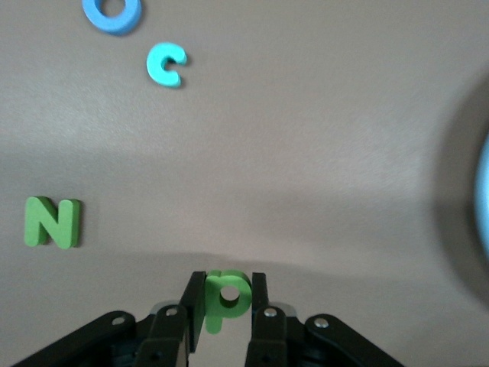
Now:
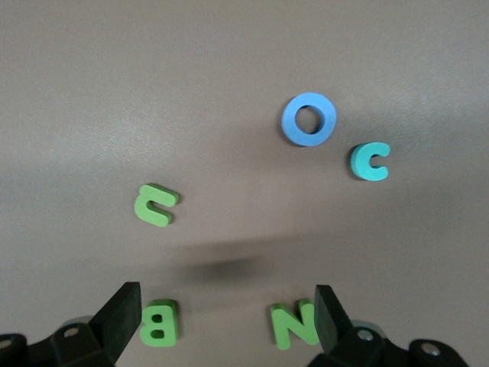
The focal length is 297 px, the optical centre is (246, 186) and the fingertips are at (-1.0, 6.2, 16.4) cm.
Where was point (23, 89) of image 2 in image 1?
out of view
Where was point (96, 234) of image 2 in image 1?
out of view
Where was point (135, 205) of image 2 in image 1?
out of view
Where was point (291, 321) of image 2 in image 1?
[45, 215]
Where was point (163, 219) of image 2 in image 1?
out of view
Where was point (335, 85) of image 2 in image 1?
out of view
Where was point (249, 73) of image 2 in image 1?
out of view
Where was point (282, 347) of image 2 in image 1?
[29, 242]
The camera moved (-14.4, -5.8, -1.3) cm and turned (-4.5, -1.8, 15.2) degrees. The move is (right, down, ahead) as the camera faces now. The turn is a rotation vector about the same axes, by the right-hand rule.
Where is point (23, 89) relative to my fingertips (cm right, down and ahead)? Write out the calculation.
In image 1: out of view, so can't triangulate
Depth ≈ 18.6 cm
Right of the camera ≈ -14.2 cm
Down from the camera ≈ -6.1 cm
Offset = (right, down, depth) - fingertips = (-14.2, -6.1, 18.6) - (-1.0, 6.2, 16.4) = (-13.2, -12.3, 2.2) cm
Between the fingers? no
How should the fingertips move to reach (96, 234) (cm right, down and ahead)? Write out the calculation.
In image 1: out of view, so can't triangulate
Depth ≈ 20.1 cm
Right of the camera ≈ -10.3 cm
Down from the camera ≈ 3.2 cm
Offset = (right, down, depth) - fingertips = (-10.3, 3.2, 20.1) - (-1.0, 6.2, 16.4) = (-9.3, -3.0, 3.7) cm
Between the fingers? no
